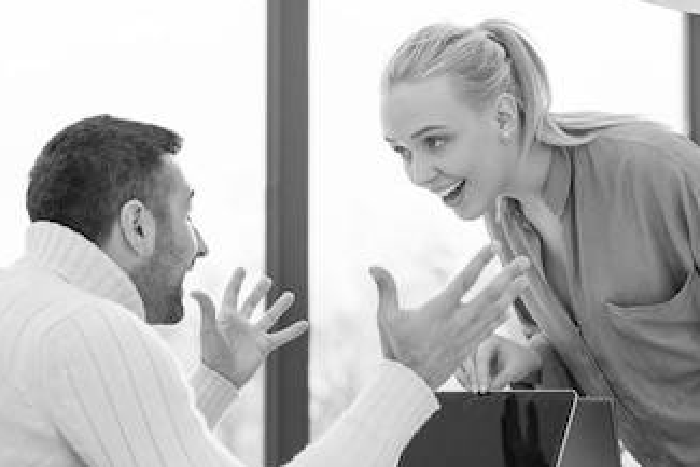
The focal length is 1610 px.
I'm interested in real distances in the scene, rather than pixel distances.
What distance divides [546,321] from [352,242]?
1.84 meters

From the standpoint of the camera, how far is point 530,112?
2.16 metres

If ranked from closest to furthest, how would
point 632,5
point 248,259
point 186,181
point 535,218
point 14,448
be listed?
1. point 14,448
2. point 186,181
3. point 535,218
4. point 248,259
5. point 632,5

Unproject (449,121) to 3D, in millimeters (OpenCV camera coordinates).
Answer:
(130, -147, 2141)

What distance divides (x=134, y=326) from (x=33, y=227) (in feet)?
0.80

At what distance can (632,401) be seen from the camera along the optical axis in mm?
2123

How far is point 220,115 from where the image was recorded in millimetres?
3895

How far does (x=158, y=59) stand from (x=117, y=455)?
2.39m

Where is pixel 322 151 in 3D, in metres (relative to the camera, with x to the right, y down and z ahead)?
(-0.07, -0.20, 4.02)

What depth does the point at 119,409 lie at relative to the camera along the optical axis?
5.05 ft

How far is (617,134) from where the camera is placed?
212cm

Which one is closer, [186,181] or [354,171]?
[186,181]

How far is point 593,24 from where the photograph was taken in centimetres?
455

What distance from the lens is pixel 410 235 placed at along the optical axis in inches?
162

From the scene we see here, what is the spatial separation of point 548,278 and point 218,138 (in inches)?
70.6

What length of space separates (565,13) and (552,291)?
2.44 m

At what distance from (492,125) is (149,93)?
1.79 metres

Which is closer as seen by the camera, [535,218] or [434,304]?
[434,304]

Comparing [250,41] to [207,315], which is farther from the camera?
[250,41]

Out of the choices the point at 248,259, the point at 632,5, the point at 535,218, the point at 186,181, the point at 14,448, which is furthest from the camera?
the point at 632,5

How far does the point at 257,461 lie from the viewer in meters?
3.89

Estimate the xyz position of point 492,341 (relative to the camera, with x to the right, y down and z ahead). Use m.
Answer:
(0.20, 0.15, 2.23)

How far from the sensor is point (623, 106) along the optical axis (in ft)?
15.0
